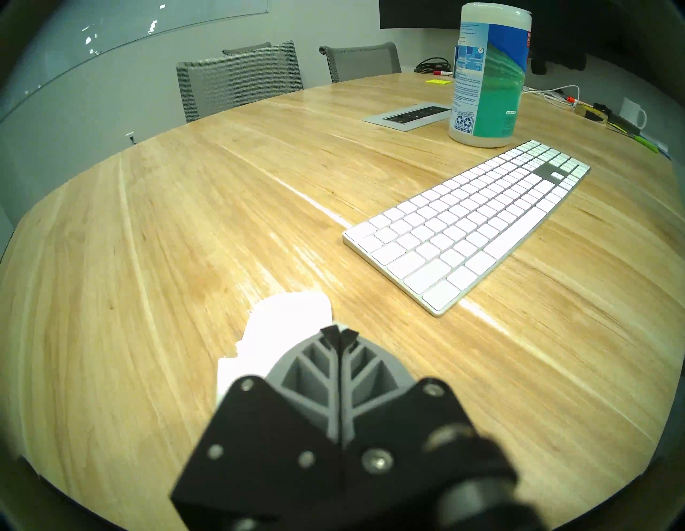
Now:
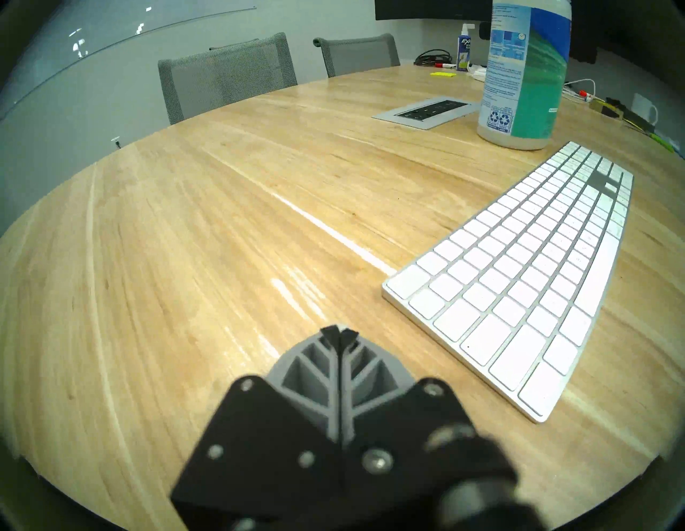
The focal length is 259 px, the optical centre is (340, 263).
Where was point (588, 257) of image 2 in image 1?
[508, 222]
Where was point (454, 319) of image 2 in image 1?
[387, 253]
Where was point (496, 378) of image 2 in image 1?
[408, 285]
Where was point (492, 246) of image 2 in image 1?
[427, 212]
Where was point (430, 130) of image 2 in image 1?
[408, 131]
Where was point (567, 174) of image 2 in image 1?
[515, 165]
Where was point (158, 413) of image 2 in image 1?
[182, 307]
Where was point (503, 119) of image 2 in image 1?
[466, 122]
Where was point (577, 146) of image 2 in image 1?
[537, 143]
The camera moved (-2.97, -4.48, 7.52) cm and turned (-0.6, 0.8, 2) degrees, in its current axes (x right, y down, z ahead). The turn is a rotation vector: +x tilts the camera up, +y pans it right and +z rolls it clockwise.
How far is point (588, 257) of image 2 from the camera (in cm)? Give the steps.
Match in image 1: (508, 222)
Lens distortion: too large to triangulate
Estimated depth ≈ 17.2 cm
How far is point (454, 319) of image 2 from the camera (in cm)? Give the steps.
Match in image 1: (387, 253)
Lens distortion: small
With the camera's turn undone = (387, 253) rotated by (0.6, -0.8, -2) degrees = (383, 249)
Disparity in x = 383 - 454 = -71 px
Pixels from centre = 383 - 340 = 43 px
Depth = (focal length · move right - pixels from centre · move ahead) / disparity = (259 · (-2.97) - 43 · 7.52) / (-71) = (-769.23 - 323.36) / (-71) = -1092.59 / (-71) = 15.4 cm
